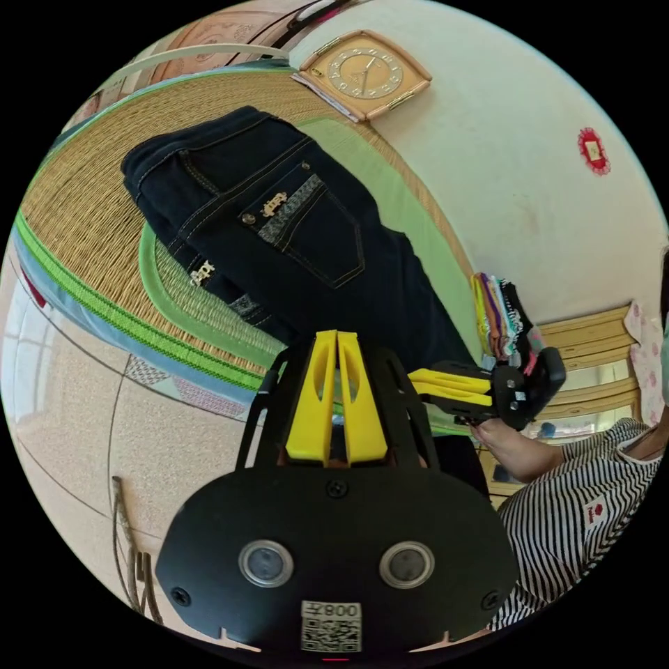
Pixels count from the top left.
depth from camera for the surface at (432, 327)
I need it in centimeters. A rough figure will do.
53 centimeters from the camera.

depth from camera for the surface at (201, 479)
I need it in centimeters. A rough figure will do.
68 centimeters from the camera.

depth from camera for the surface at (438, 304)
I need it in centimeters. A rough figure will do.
58 centimeters from the camera.

